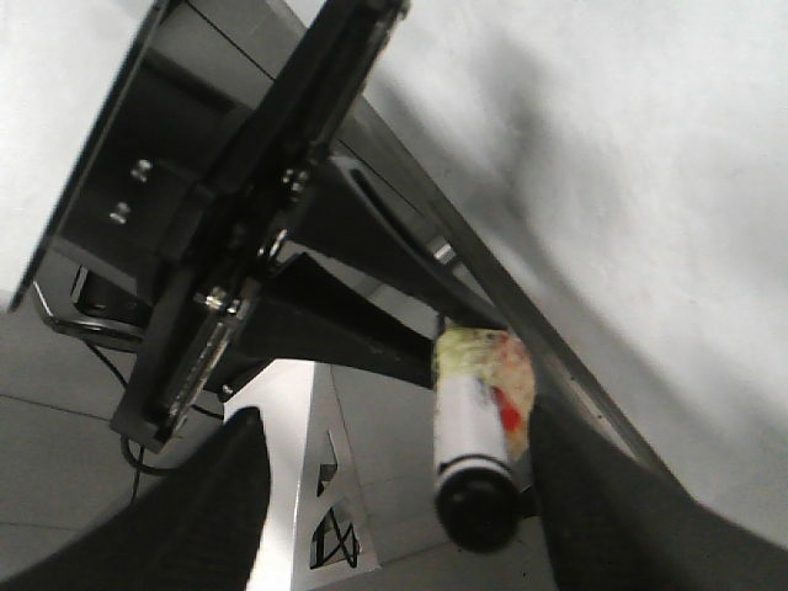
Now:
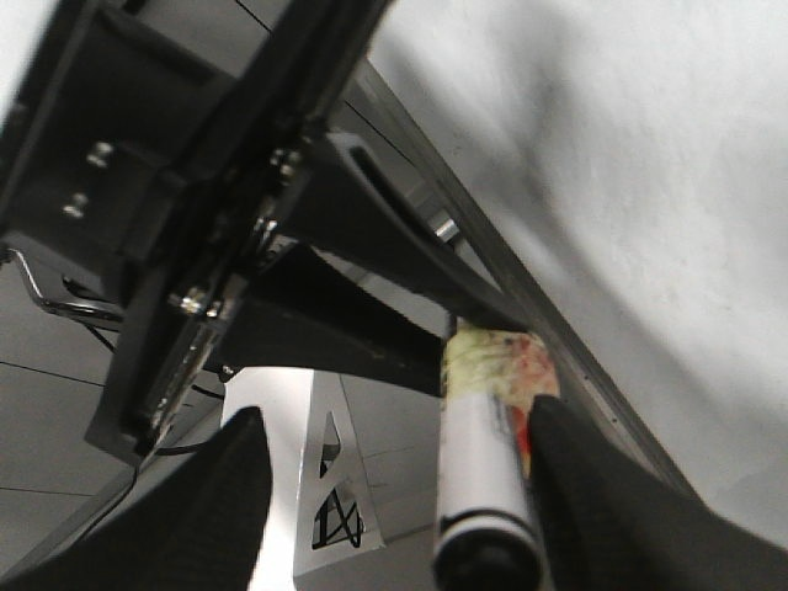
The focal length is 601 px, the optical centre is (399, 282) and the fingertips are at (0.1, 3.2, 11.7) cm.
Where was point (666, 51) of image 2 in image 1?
[626, 78]
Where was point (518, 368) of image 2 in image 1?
[499, 358]
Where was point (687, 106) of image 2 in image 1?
[646, 124]
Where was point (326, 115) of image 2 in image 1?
[329, 141]
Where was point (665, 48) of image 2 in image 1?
[625, 76]
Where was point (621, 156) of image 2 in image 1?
[593, 171]
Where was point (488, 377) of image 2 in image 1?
[473, 364]
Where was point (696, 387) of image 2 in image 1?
[671, 378]
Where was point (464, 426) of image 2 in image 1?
[454, 399]
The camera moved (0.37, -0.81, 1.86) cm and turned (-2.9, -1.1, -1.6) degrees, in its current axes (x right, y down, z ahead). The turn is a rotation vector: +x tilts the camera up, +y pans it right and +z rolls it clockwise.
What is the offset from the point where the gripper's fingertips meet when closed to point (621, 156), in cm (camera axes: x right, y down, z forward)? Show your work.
Match in image 1: (593, 171)
Lens distortion: small
With the camera's turn undone = (593, 171) rotated by (2.9, 1.1, 1.6) degrees = (611, 144)
Parallax in y = 144 - 156 = -12 px
Pixels from centre = 144 - 282 = -138 px
Depth = (focal length × move down - pixels from centre × move ahead) / parallax = (601 × (-0.81) - (-138) × 1.86) / (-12) = (-486.81 - (-256.68)) / (-12) = -230.13 / (-12) = 19.2 cm
Right of the camera = (x - centre x) × depth / focal length = (621 - 399) × 19.2 / 601 = 7.1 cm
Down from the camera = (y - centre y) × depth / focal length = (156 - 282) × 19.2 / 601 = -4.0 cm
Offset = (right, down, depth) - fingertips = (7.1, -4.0, 19.2) - (0.1, 3.2, 11.7) = (7.0, -7.2, 7.5) cm
Between the fingers? no
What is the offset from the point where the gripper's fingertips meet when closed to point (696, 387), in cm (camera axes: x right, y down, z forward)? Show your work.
Match in image 1: (671, 378)
Lens distortion: small
With the camera's turn undone = (671, 378) rotated by (2.9, 1.1, 1.6) degrees = (681, 355)
Parallax in y = 355 - 387 = -32 px
Pixels from centre = 355 - 282 = 73 px
Depth = (focal length × move down - pixels from centre × move ahead) / parallax = (601 × (-0.81) - 73 × 1.86) / (-32) = (-486.81 - 135.78) / (-32) = -622.59 / (-32) = 19.5 cm
Right of the camera = (x - centre x) × depth / focal length = (696 - 399) × 19.5 / 601 = 9.6 cm
Down from the camera = (y - centre y) × depth / focal length = (387 - 282) × 19.5 / 601 = 3.4 cm
Offset = (right, down, depth) - fingertips = (9.6, 3.4, 19.5) - (0.1, 3.2, 11.7) = (9.5, 0.2, 7.8) cm
Between the fingers? no
